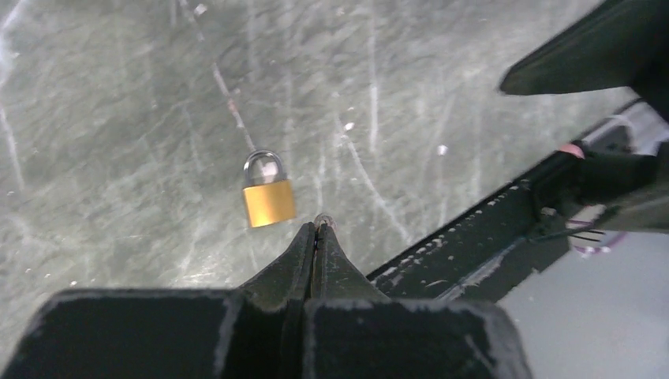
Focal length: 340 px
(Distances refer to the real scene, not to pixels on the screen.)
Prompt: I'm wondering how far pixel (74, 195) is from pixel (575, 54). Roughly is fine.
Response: 294 millimetres

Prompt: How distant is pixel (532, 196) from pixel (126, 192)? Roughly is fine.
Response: 407 millimetres

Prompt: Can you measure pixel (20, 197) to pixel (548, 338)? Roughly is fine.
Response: 565 millimetres

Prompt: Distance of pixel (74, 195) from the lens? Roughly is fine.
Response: 222 millimetres

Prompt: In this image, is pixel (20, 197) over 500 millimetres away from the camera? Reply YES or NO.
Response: NO

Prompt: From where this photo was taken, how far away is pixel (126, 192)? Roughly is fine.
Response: 234 millimetres

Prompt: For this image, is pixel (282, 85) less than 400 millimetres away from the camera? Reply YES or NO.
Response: YES

